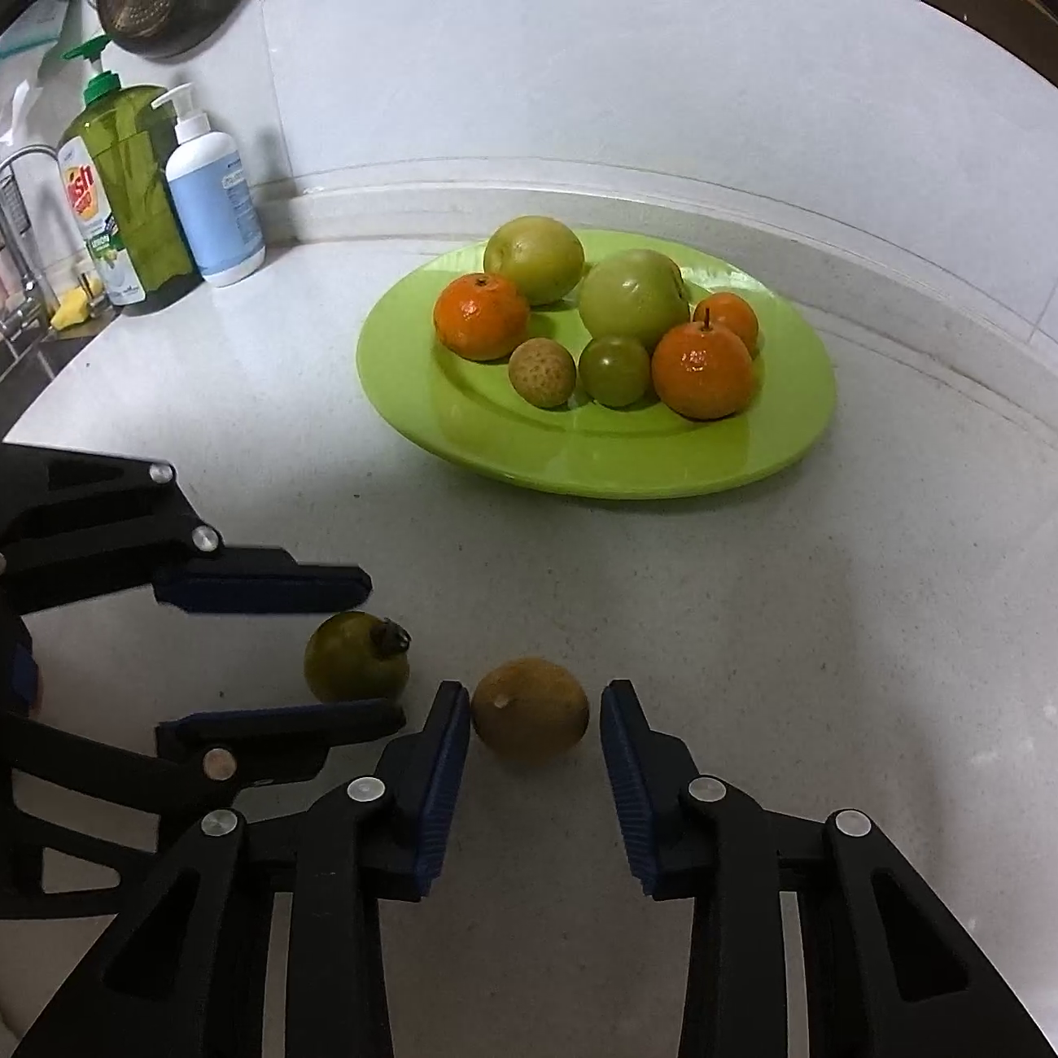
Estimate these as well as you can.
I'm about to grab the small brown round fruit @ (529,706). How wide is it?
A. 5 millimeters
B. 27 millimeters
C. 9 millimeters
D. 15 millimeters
B
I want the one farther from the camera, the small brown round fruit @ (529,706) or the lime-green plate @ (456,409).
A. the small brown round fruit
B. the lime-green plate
B
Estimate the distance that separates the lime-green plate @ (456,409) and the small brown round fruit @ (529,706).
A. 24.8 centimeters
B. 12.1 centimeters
B
